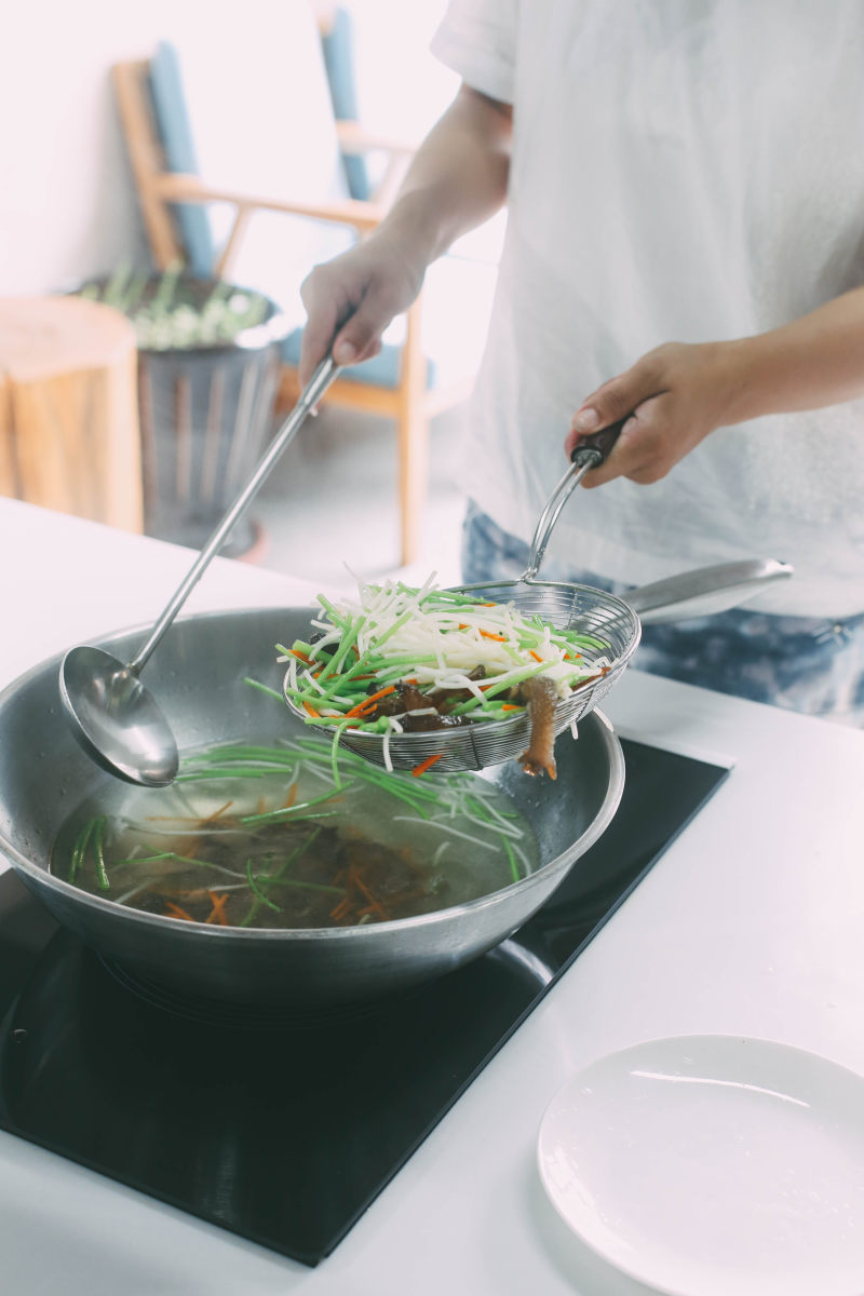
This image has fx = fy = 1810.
Which is closer: the blue chair cushion at pixel x=179, y=151, the metal ladle?
Answer:
The metal ladle
Distance of the dark mushroom slice at pixel x=539, y=724 relative to the skimmer basket at pixel x=552, y=611?
Answer:
0.186 meters
What distance is the dark mushroom slice at pixel x=539, y=724 from the camera at?
Answer:
0.989 meters
